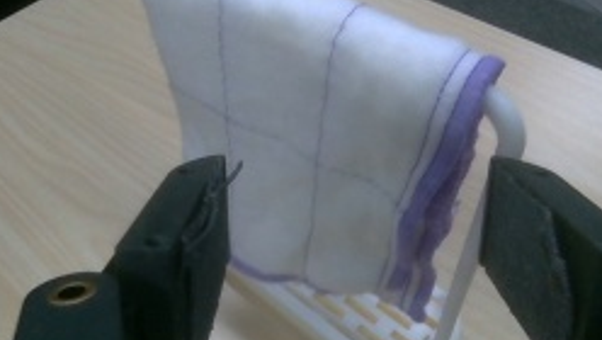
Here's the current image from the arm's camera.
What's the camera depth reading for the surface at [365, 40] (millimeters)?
151 millimeters.
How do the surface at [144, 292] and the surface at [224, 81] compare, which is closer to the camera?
The surface at [144, 292].
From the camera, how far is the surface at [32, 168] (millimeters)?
391 millimeters.
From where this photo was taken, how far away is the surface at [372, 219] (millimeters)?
190 millimeters.
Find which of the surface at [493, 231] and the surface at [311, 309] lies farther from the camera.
The surface at [311, 309].
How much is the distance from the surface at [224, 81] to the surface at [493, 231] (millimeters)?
125 millimeters.
